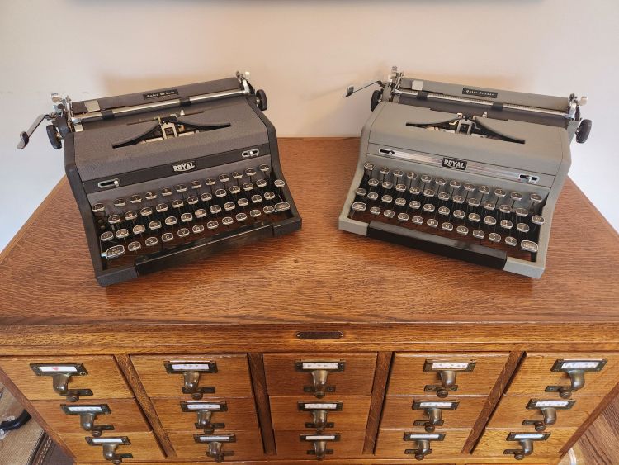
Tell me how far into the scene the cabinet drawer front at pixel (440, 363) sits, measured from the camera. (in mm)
674 millimetres.

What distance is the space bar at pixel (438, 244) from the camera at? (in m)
0.685 metres.

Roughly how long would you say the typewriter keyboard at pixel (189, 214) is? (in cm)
25.6 centimetres.

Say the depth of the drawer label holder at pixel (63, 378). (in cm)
67.2 centimetres.

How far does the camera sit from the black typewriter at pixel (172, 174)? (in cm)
70.9 centimetres.

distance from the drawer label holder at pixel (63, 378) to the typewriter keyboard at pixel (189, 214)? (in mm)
265 millimetres.

